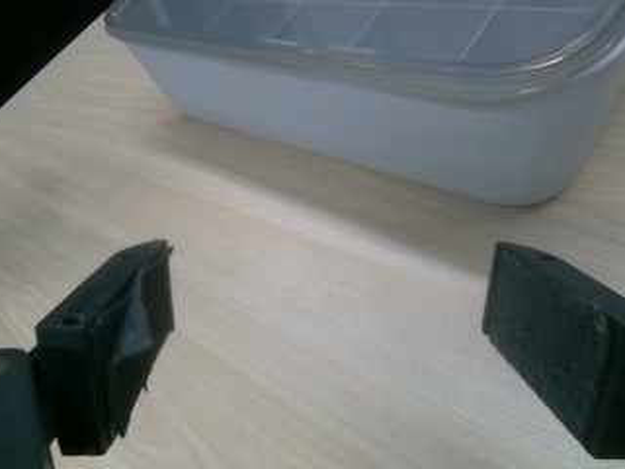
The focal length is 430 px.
- depth reading for pixel (360, 423) (centimeters): 18
- further back: pixel (188, 335) or pixel (135, 47): pixel (135, 47)
- viewer distance to pixel (469, 169) (centimeters): 20
- lens-to-pixel (428, 274) distance (centimeters): 21
- measured depth of pixel (475, 213) (centimeters): 22
